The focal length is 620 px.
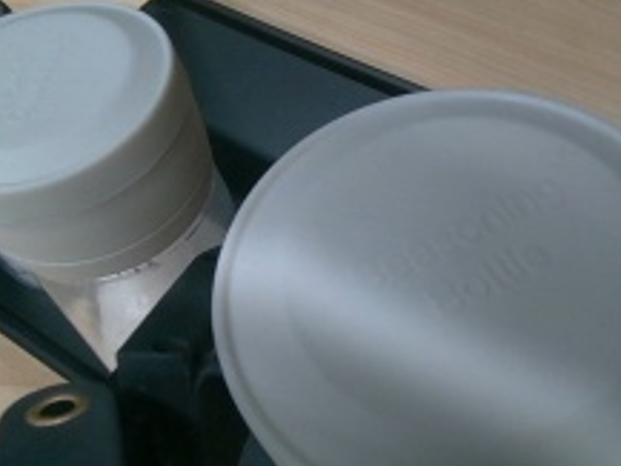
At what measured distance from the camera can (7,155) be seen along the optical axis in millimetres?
123

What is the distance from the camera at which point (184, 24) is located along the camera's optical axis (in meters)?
0.360

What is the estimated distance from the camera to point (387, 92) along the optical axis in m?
0.311

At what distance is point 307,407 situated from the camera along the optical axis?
6.0 centimetres

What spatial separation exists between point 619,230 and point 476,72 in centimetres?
28.0

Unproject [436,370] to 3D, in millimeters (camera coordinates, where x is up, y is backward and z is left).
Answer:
(-13, -60, -12)

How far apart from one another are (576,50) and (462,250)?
30.9cm

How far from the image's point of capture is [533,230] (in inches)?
2.64

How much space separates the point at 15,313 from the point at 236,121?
0.129 m

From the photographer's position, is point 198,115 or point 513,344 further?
point 198,115

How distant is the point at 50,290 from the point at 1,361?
0.433 feet

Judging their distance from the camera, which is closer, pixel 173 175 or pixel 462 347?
pixel 462 347

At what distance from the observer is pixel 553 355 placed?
0.058 metres

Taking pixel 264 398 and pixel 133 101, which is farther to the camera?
pixel 133 101

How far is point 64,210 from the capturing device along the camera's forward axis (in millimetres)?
125

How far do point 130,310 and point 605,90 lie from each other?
264mm

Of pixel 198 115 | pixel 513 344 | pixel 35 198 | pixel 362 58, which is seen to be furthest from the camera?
pixel 362 58

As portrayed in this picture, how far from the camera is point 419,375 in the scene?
0.196 ft

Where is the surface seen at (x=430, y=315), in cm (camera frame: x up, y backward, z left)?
(-0.9, -6.3, -1.2)

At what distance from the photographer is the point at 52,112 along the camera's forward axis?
0.127 m

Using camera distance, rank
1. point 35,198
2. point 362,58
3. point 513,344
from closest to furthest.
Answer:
point 513,344 → point 35,198 → point 362,58

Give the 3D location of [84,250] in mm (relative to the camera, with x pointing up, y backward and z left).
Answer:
(-4, -137, 47)
